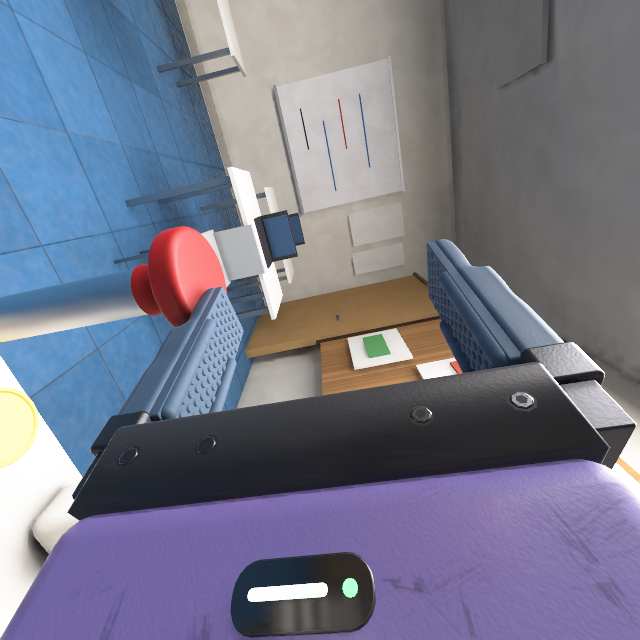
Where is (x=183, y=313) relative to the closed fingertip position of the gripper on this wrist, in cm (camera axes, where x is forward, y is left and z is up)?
(-1.7, 6.2, -1.1)

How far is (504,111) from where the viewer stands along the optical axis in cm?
319.7

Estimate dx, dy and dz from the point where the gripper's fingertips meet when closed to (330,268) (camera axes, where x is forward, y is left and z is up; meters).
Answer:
(4.997, -0.167, 0.820)

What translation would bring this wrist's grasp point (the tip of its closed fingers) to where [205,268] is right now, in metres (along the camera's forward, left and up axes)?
(0.005, 0.060, 0.011)

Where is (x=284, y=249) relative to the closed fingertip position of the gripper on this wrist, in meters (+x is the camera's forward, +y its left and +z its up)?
(2.353, 0.283, 0.541)

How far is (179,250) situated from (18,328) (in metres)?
0.101

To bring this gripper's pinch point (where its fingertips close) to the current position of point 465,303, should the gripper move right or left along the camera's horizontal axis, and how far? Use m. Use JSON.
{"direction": "right", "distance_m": 0.042}

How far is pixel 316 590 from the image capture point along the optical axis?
41mm

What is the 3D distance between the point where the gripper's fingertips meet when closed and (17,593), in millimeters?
639

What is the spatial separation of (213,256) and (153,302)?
38 millimetres

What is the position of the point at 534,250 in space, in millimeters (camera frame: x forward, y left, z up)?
(3174, -2140, 694)

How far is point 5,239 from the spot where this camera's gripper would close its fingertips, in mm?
1603

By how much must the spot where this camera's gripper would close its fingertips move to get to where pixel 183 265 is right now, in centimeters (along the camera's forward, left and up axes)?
(-1.5, 6.2, 1.0)

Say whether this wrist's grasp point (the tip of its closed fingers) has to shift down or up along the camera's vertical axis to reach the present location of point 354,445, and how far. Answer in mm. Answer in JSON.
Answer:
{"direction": "down", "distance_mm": 37}

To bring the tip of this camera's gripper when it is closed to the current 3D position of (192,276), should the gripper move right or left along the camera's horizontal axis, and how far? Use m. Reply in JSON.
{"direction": "left", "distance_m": 0.061}

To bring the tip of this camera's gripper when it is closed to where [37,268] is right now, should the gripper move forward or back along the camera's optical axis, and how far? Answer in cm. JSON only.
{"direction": "forward", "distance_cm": 114.8}

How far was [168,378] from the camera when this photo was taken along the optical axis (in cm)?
10.3

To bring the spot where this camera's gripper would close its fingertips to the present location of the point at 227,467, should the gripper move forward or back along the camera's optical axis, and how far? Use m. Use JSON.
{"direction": "back", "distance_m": 0.093}

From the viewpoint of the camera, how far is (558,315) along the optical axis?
118.89 inches
